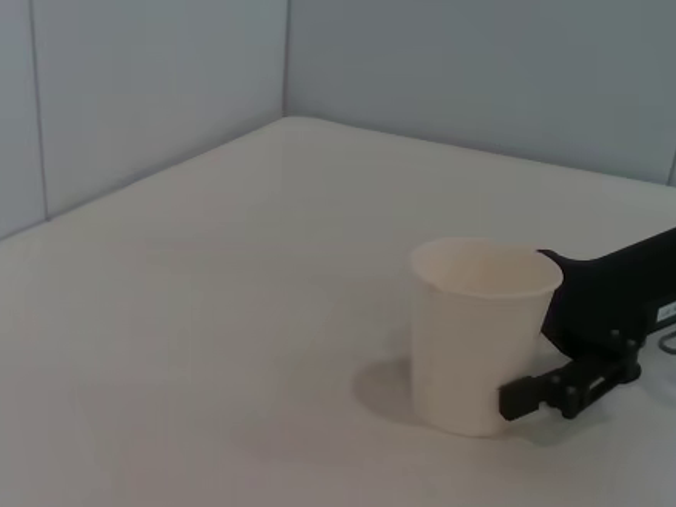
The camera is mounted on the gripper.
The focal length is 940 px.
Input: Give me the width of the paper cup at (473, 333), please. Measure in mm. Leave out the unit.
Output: 61
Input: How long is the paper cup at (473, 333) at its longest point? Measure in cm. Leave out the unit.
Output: 9.5
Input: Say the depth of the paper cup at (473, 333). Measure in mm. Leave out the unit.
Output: 420
